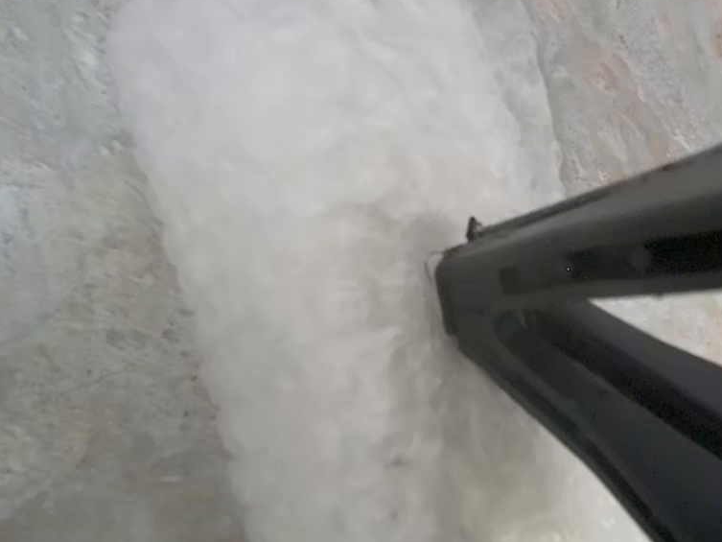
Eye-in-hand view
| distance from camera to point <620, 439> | 0.09 m |
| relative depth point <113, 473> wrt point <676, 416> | 0.06 m |
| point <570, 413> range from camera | 0.09 m |
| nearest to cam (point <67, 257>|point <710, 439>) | point <710, 439> |
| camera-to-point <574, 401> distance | 0.09 m |
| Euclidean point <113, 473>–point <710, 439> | 0.12 m |
